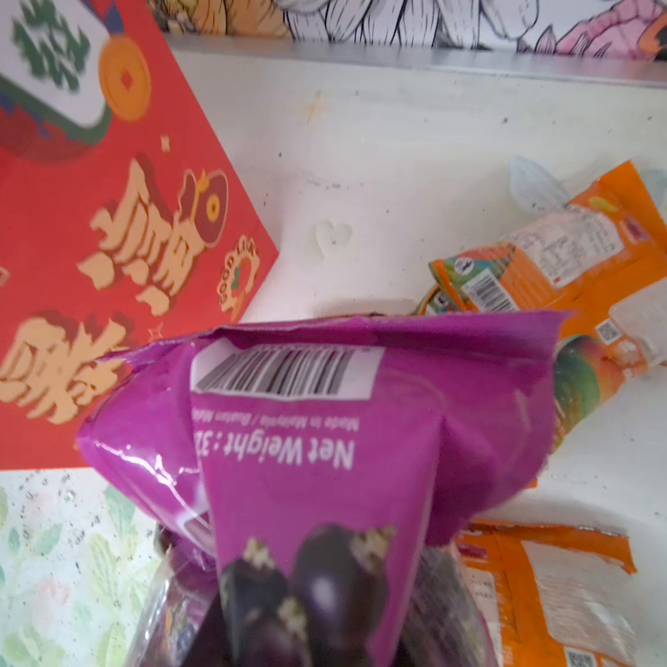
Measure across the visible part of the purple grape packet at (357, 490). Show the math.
Real size ≈ 7.8 cm
Edges: (128, 495), (522, 487)
Size in pixels = √((522 - 128)² + (495 - 487)²) = 394 px
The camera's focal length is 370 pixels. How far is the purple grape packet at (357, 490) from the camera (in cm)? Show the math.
Depth = focal length · real size / size in pixels = 370 · 7.8 / 394 = 7.3 cm
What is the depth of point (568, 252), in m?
0.221
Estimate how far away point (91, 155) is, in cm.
15.4
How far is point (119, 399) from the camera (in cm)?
8.5
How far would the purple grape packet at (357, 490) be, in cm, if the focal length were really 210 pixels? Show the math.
Depth = focal length · real size / size in pixels = 210 · 7.8 / 394 = 4.2 cm
